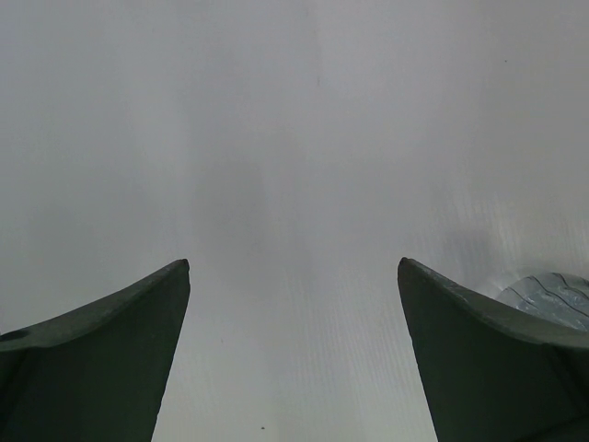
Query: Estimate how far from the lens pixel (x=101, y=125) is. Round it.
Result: 11 inches.
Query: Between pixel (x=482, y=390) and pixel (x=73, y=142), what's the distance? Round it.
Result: 13 inches.
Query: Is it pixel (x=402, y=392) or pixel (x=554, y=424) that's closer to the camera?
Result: Pixel (x=554, y=424).
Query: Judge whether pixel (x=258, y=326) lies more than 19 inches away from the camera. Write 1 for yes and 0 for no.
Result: 0
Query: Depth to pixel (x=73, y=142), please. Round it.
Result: 11 inches.
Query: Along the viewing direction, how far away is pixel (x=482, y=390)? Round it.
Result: 3 inches.
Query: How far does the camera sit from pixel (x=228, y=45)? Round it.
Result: 11 inches.
